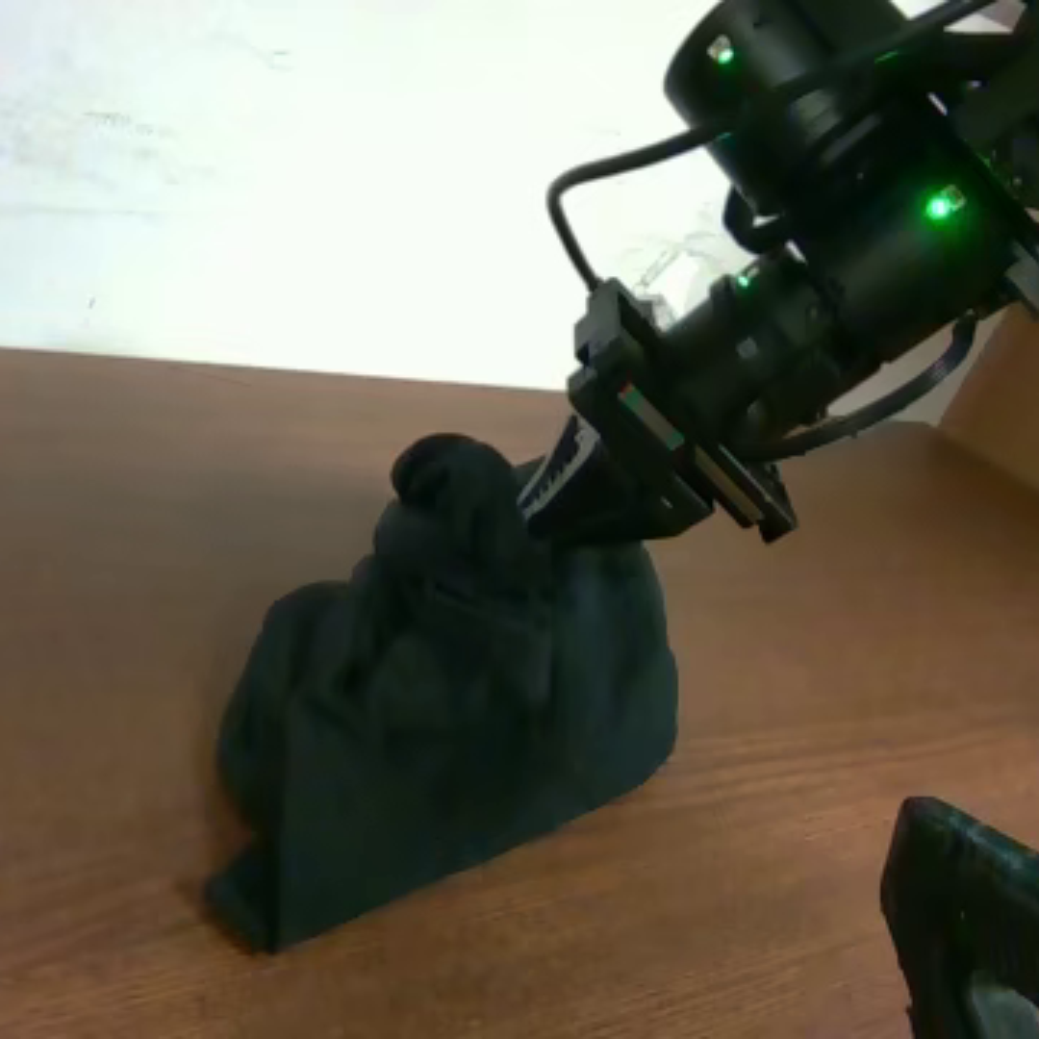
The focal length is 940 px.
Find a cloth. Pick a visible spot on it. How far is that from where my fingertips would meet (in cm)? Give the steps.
Where the fingertips would meet: pixel (429, 854), depth ≈ 9.5 cm
Cloth: pixel (451, 711), depth ≈ 34.1 cm
Forward = object depth - fingertip depth = 34.1 - 9.5 = 24.6 cm
Right of the fingertips ≈ 0.6 cm
Down from the fingertips ≈ 3.5 cm
Distance = √(forward² + right² + down²) = √(24.6² + 0.6² + 3.5²) = 24.9 cm
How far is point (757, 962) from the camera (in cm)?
32.6
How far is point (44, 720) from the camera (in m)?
0.330
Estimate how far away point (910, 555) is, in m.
0.702
